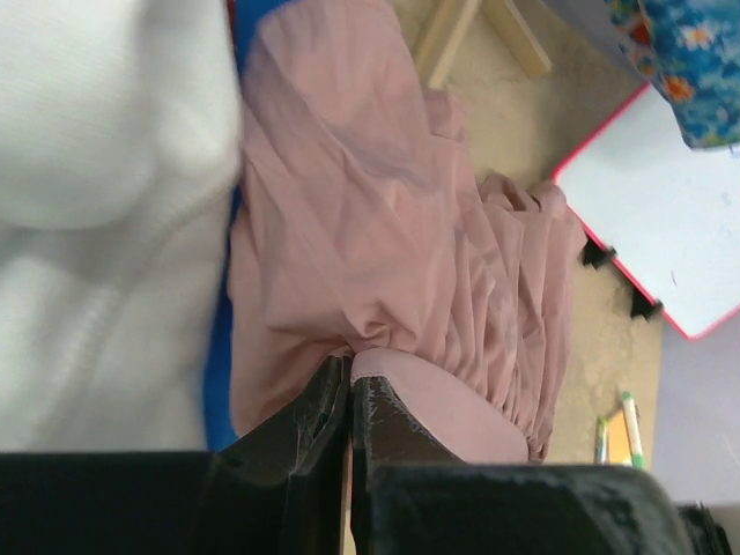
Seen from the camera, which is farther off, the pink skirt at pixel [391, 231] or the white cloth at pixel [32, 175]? The pink skirt, by depth.
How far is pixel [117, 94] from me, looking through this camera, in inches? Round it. Roughly 5 inches.
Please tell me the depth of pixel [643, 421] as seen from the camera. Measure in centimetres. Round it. It's roughly 72 centimetres from the lens.
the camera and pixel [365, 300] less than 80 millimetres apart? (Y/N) N
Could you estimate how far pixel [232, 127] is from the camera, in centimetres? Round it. Around 16 centimetres.
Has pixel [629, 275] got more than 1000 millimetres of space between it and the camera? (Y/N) N
